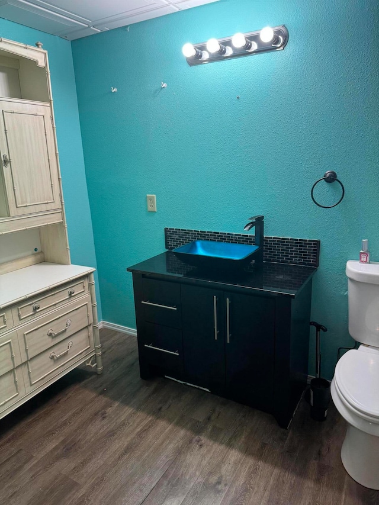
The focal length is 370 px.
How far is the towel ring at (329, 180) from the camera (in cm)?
193.6
